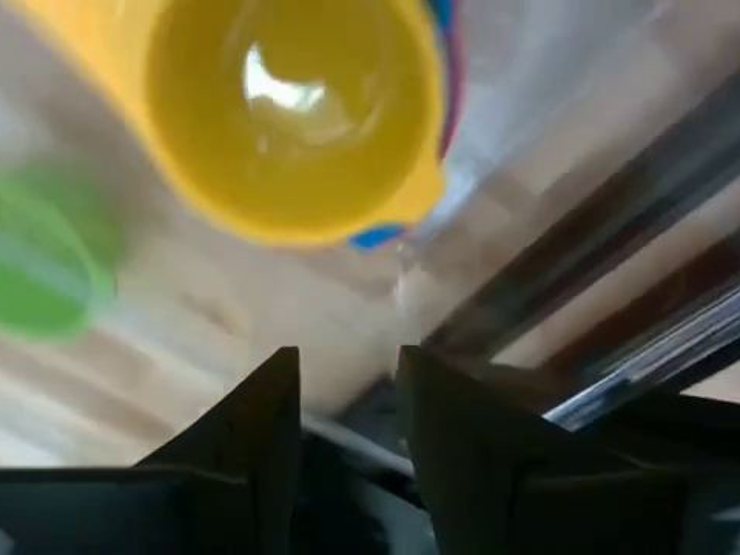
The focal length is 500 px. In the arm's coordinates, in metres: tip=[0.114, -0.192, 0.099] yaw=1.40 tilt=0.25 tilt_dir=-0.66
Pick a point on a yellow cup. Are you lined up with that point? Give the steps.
Yellow cup: pixel (190, 67)
Going straight down, the gripper lands at: (360, 181)
Gap right in the picture ≈ -0.046 m
Gap up in the picture ≈ 0.052 m
Picture right, in the arm's axes = (cos(yaw), sin(yaw)) = (cos(1.40), sin(1.40)) = (0.170, 0.985)
Picture up, in the arm's axes = (-sin(yaw), cos(yaw)) = (-0.985, 0.170)
Move = gap right × picture right + gap up × picture up = -0.046 × (0.170, 0.985) + 0.052 × (-0.985, 0.170) = (-0.059, -0.036) m
New position = tip + move = (0.114, -0.192) + (-0.059, -0.036) = (0.055, -0.228) m
Distance to move = √((-0.059)² + (-0.036)²) = 0.069 m
Lined up (within 0.02 m)? 0.069 ≥ 0.02, so no
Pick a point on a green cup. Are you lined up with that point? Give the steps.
Green cup: pixel (14, 255)
Going straight down, the gripper lands at: (360, 181)
Gap right in the picture ≈ -0.146 m
Gap up in the picture ≈ -0.029 m
Picture right, in the arm's axes = (cos(yaw), sin(yaw)) = (cos(1.40), sin(1.40)) = (0.170, 0.985)
Picture up, in the arm's axes = (-sin(yaw), cos(yaw)) = (-0.985, 0.170)
Move = gap right × picture right + gap up × picture up = -0.146 × (0.170, 0.985) + (-0.029) × (-0.985, 0.170) = (0.004, -0.149) m
New position = tip + move = (0.114, -0.192) + (0.004, -0.149) = (0.118, -0.341) m
Distance to move = √(0.004² + (-0.149)²) = 0.149 m
Lined up (within 0.02 m)? 0.149 ≥ 0.02, so no
